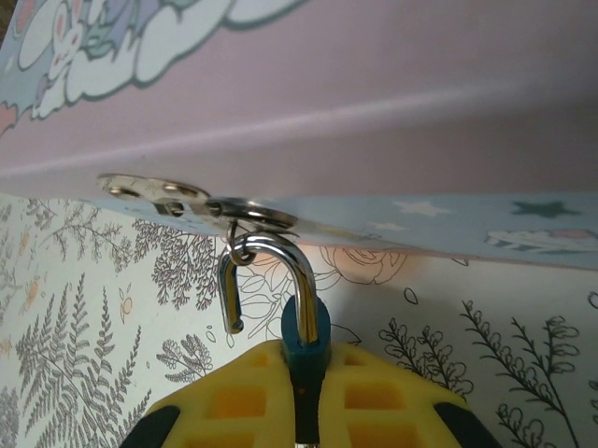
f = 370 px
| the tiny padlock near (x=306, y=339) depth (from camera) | 0.078 m |
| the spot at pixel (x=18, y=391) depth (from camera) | 0.219 m |
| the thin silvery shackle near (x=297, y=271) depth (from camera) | 0.077 m |
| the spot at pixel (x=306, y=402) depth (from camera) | 0.077 m |
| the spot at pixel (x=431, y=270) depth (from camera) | 0.091 m |
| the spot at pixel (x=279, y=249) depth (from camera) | 0.076 m |
